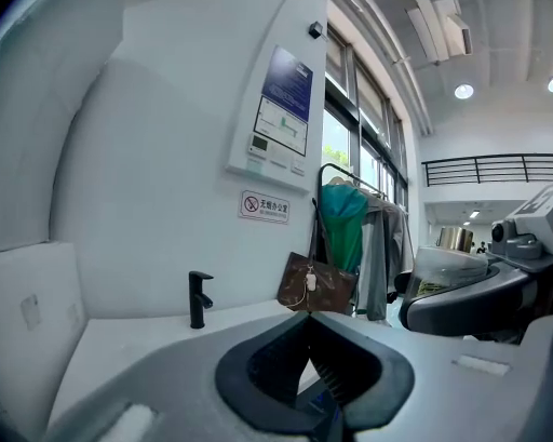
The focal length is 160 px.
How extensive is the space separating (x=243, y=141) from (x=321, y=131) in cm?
51.6

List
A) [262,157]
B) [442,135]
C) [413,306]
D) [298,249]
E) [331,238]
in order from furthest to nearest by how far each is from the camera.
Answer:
[442,135], [331,238], [298,249], [262,157], [413,306]

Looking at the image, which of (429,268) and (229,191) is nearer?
(429,268)

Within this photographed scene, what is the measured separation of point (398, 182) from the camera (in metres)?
2.62

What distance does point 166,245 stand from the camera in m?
0.49

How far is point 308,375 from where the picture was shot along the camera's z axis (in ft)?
0.89

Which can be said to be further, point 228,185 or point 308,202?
point 308,202

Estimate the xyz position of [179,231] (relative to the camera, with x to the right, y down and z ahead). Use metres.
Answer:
(-0.323, 0.031, 0.520)

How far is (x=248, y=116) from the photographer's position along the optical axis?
62.9 cm

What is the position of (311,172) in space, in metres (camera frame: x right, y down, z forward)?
(0.178, -0.257, 0.825)

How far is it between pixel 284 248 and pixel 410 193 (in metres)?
3.89

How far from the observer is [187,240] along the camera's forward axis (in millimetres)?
532

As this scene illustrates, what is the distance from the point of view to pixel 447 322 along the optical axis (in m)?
0.05

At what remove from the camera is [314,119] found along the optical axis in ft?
2.79

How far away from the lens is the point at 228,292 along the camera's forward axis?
598 millimetres

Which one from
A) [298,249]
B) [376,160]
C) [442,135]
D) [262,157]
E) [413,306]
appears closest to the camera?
[413,306]

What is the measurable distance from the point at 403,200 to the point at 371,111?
82.86 inches

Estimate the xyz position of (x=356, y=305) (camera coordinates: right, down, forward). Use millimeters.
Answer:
(433, 466, 754)

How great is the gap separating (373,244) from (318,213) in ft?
1.14

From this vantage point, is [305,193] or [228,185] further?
[305,193]

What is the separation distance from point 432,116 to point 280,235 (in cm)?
599.6

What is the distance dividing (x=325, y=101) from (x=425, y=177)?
4126 mm

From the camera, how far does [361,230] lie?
818 mm
